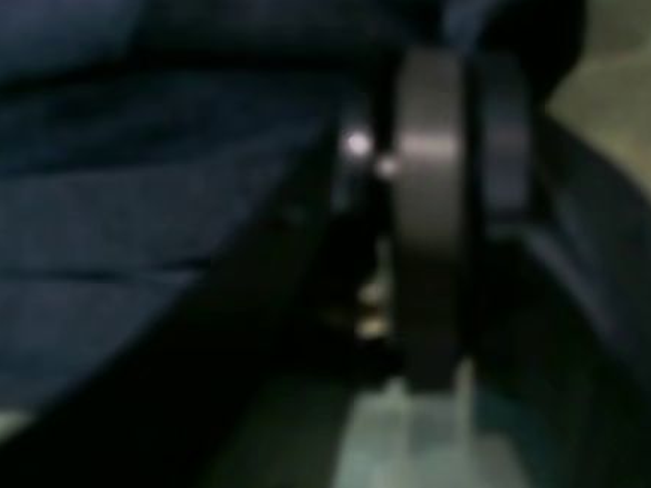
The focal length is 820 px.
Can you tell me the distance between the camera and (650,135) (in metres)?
0.112

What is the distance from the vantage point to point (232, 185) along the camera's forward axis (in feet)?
0.435

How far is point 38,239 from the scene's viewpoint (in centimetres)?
14.3

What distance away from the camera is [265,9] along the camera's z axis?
0.121 meters

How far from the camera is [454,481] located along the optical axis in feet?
0.399

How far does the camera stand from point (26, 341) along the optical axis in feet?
0.470

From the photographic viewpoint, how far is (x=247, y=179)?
132 millimetres
